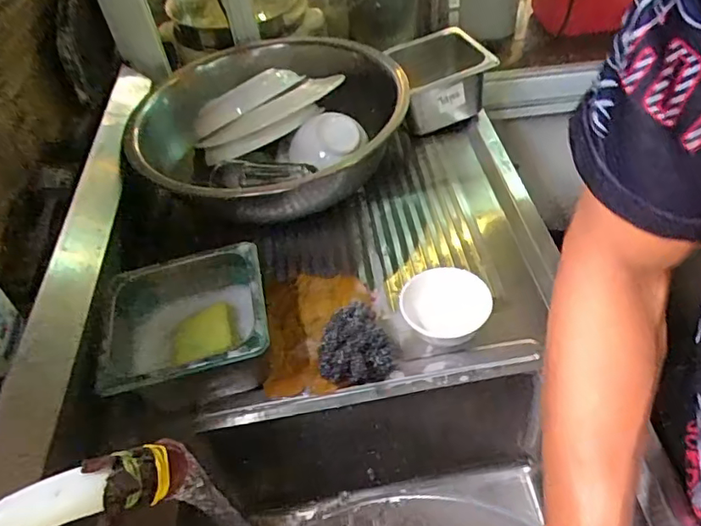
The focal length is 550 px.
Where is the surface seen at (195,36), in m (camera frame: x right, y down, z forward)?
(-0.302, -0.443, 1.089)

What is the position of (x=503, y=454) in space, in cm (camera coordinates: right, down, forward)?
(21.3, 26.6, 76.2)

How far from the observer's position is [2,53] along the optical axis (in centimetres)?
68.4

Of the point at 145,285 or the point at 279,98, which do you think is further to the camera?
the point at 279,98

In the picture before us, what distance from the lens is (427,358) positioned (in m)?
0.623

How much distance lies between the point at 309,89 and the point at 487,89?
0.419 metres

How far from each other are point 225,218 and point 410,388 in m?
0.345

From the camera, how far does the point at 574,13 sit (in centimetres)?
112.6

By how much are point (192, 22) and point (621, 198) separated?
1.040 meters

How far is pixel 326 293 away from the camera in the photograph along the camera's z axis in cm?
68.6

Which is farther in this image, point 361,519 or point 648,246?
point 361,519

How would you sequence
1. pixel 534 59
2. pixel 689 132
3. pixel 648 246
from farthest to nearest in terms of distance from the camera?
pixel 534 59 > pixel 648 246 > pixel 689 132

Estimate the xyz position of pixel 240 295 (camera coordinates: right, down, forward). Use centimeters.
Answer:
(-12.8, 3.8, 64.8)

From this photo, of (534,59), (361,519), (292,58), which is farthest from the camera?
(534,59)

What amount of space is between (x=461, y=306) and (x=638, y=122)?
0.359m

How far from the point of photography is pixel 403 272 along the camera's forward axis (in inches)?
36.34

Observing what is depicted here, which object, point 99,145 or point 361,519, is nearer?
point 361,519

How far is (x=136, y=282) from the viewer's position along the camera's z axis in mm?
641

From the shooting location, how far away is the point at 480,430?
0.770m

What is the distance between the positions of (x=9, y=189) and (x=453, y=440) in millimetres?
667

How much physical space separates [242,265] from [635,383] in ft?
1.414

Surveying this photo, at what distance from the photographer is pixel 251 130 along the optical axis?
80.0cm

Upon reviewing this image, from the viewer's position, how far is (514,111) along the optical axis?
1119mm
